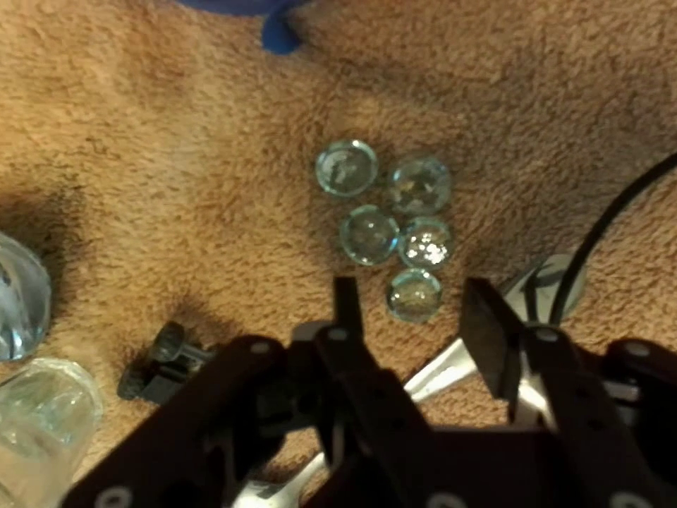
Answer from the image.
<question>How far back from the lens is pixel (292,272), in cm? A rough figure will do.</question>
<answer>17 cm</answer>
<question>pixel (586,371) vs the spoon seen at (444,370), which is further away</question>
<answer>The spoon seen at (444,370)</answer>
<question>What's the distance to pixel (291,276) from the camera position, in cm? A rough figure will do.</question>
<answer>17 cm</answer>
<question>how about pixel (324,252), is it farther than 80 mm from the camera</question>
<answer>Yes</answer>
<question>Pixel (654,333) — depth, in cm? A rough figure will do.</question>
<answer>18 cm</answer>
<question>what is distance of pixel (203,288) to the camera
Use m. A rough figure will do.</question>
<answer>0.18 m</answer>
